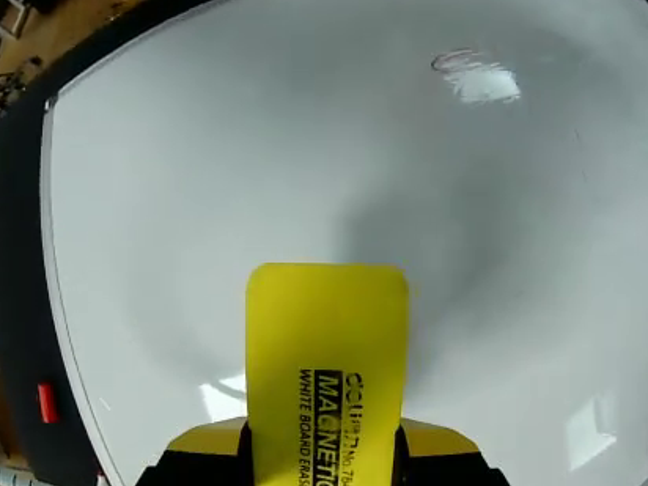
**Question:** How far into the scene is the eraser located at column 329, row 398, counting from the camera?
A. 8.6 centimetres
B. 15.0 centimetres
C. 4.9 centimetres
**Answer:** A

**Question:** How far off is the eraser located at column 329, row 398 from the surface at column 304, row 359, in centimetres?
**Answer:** 1.4 centimetres

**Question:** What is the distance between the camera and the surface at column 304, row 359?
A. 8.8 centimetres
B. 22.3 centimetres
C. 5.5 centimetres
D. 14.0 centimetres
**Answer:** A

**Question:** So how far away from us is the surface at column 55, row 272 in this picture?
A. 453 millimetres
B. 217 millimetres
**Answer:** B

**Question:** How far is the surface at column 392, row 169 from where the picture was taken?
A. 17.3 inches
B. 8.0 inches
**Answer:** B

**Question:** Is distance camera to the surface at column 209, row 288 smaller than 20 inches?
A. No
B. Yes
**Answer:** B

